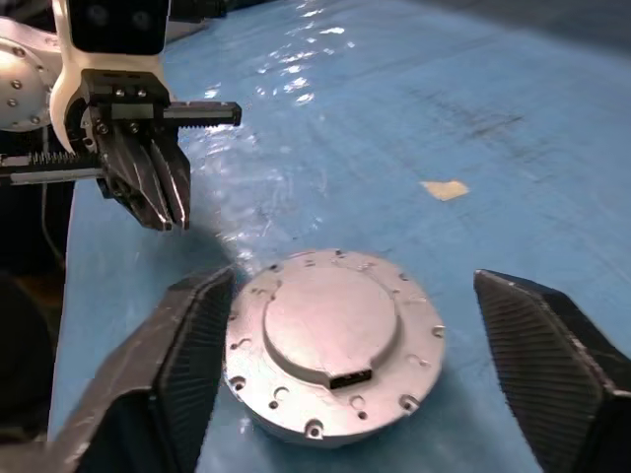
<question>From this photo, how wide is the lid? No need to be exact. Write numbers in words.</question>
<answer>four inches</answer>
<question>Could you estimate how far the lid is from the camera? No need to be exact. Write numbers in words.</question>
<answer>six inches</answer>
